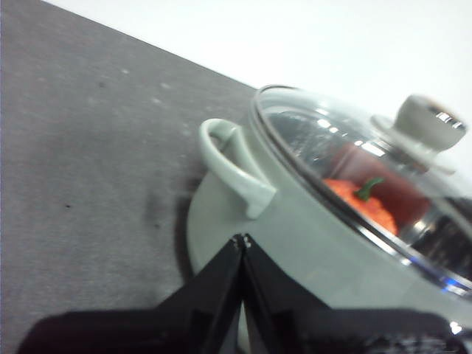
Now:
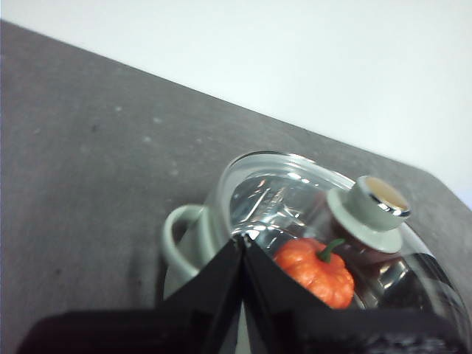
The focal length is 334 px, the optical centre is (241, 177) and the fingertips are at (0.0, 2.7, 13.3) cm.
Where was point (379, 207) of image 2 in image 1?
[437, 118]
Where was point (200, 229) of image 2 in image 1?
[238, 147]
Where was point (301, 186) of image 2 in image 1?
[328, 135]
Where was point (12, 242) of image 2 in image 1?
[16, 174]
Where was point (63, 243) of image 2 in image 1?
[73, 180]
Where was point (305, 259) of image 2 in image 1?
[343, 195]
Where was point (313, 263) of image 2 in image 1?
[351, 200]
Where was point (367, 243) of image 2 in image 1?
[422, 162]
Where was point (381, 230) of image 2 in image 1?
[437, 148]
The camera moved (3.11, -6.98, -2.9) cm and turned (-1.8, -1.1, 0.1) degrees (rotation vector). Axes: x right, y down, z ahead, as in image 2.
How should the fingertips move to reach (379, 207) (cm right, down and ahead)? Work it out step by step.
In image 1: (437, 118)
Lens distortion: small
Without the rotation = (437, 118) rotated by (1.8, 1.1, -0.1) degrees = (447, 106)
Shift in y = 106 - 207 = -101 px
Pixels from centre = 106 - 177 = -71 px
Depth = (focal length * move down - pixels from centre * move ahead) / shift = (334 * (-6.98) - (-71) * (-2.9)) / (-101) = (-2331.32 - 205.9) / (-101) = -2537.22 / (-101) = 25.1 cm
Right of the camera = (x - centre x) * depth / focal length = (379 - 241) * 25.1 / 334 = 10.4 cm
Down from the camera = (y - centre y) * depth / focal length = (207 - 177) * 25.1 / 334 = 2.3 cm
Offset = (right, down, depth) - fingertips = (10.4, 2.3, 25.1) - (0.0, 2.7, 13.3) = (10.4, -0.4, 11.8) cm
Is that point where the fingertips would close? no
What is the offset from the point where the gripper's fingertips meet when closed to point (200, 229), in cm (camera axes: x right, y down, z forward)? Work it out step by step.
In image 1: (238, 147)
Lens distortion: small
Without the rotation = (238, 147) rotated by (1.8, 1.1, -0.1) degrees = (244, 136)
Shift in y = 136 - 229 = -93 px
Pixels from centre = 136 - 177 = -41 px
Depth = (focal length * move down - pixels from centre * move ahead) / shift = (334 * (-6.98) - (-41) * (-2.9)) / (-93) = (-2331.32 - 118.9) / (-93) = -2450.22 / (-93) = 26.3 cm
Right of the camera = (x - centre x) * depth / focal length = (200 - 241) * 26.3 / 334 = -3.2 cm
Down from the camera = (y - centre y) * depth / focal length = (229 - 177) * 26.3 / 334 = 4.1 cm
Offset = (right, down, depth) - fingertips = (-3.2, 4.1, 26.3) - (0.0, 2.7, 13.3) = (-3.2, 1.4, 13.0) cm
Is that point where the fingertips would close? no
